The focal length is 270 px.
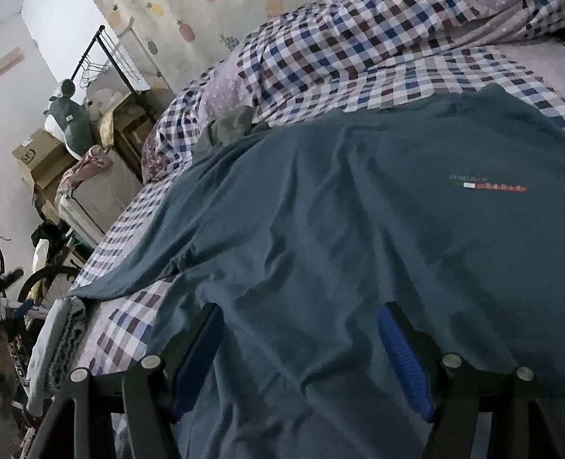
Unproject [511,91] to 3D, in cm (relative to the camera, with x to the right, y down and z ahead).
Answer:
(34.2, -21.5, 26.5)

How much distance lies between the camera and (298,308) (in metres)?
0.204

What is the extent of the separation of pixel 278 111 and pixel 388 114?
1.324 ft

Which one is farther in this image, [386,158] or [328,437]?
[386,158]

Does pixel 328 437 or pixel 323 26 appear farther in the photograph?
pixel 323 26

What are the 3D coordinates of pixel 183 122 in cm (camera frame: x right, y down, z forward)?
(-34.6, -36.6, 85.2)

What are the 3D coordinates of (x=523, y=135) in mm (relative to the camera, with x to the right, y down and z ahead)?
(250, -102, 191)

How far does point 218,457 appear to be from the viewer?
0.133 m

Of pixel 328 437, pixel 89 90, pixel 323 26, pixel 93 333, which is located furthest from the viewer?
pixel 89 90

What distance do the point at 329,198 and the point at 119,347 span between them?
1.086 ft

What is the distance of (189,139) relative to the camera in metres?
0.866

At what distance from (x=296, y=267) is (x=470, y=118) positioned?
27.8cm

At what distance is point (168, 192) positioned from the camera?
41.9 centimetres

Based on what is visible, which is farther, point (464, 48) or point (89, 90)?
point (89, 90)

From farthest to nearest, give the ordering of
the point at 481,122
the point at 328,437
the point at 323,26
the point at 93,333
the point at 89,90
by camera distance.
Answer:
the point at 89,90 > the point at 323,26 > the point at 93,333 > the point at 481,122 > the point at 328,437

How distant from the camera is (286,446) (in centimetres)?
12.5

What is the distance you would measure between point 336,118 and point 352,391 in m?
0.323

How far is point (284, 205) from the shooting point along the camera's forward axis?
289 mm

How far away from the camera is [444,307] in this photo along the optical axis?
5.68 inches

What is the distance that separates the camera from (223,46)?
106.7 centimetres

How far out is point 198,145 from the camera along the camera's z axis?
1.631 ft

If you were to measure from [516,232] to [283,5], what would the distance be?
3.896 ft

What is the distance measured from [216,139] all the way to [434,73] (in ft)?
1.439
